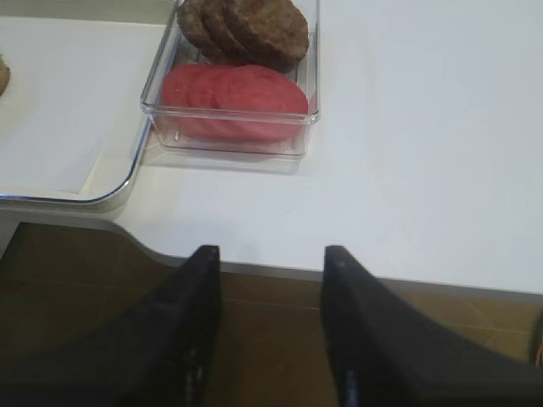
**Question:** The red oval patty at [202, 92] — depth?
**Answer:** 33.1 cm

